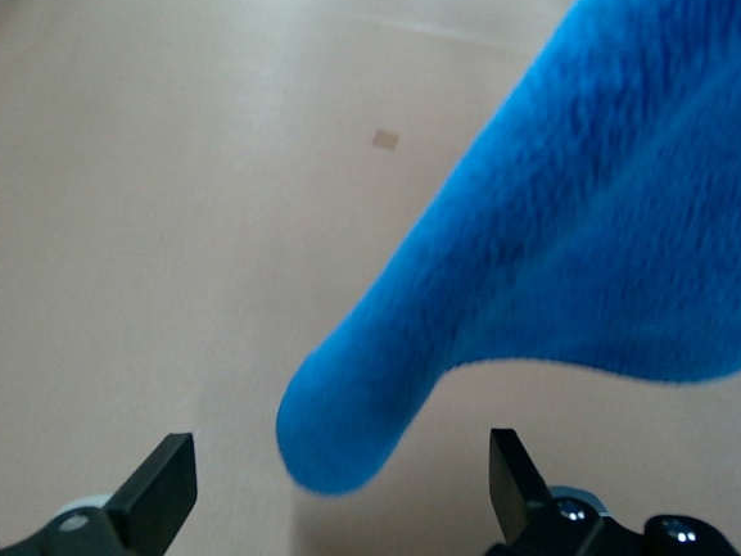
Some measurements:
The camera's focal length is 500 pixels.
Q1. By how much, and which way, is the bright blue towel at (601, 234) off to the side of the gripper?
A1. 7.4 cm to the right

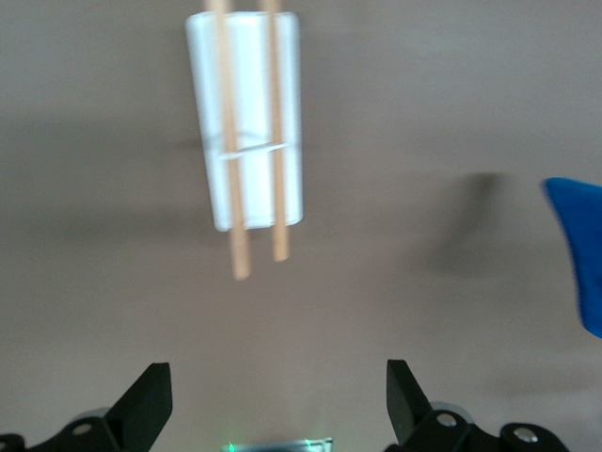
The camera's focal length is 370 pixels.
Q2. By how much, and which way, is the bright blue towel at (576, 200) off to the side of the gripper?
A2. 31.4 cm to the right

